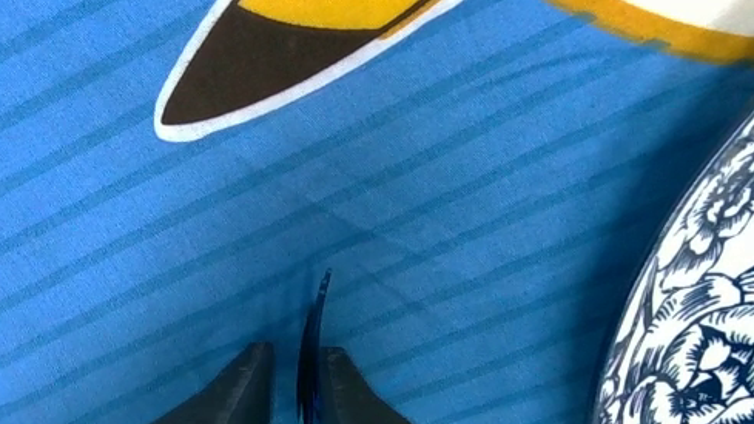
Query: distance left right from fingers to the plate at (711, 366)? In centimetres, please. Just the number. Count right as positive.
Result: 9.9
